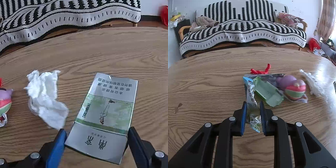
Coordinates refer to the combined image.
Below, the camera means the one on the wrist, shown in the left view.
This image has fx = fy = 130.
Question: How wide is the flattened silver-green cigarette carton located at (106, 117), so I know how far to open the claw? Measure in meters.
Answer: Approx. 0.054 m.

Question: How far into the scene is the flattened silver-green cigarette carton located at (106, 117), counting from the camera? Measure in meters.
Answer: Approx. 0.124 m.

